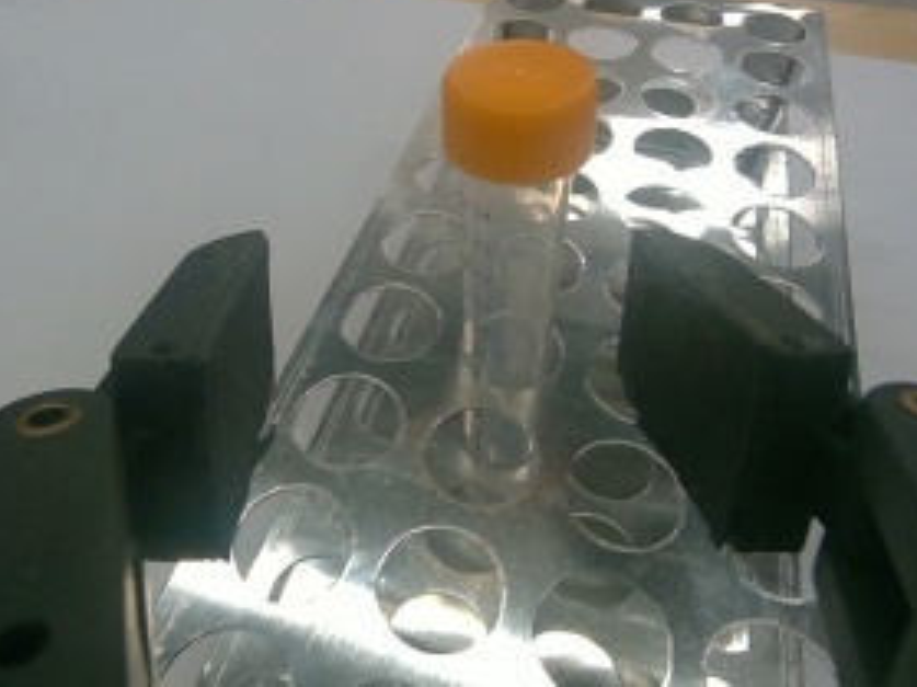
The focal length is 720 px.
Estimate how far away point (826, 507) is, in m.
0.075
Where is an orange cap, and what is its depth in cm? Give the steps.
Location: (520, 83)
Edge pixels: (445, 111), (593, 111)
Apparent span = 593 - 445 = 148 px
Real span ~ 1.9 cm
Distance from the camera = focal length * real span / apparent span = 720 * 1.9 / 148 = 9.2 cm
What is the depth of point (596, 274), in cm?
14.6
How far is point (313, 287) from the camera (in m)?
0.244
